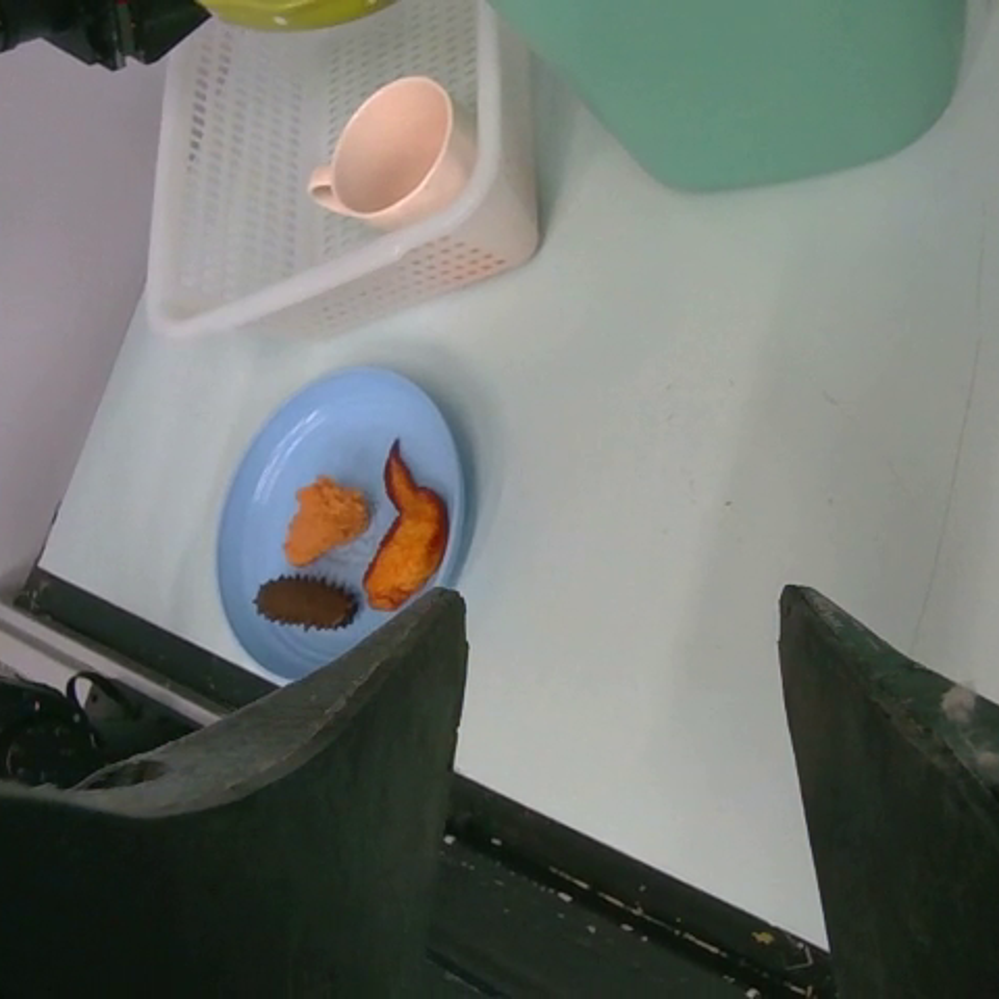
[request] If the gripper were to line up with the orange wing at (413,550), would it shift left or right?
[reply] Left.
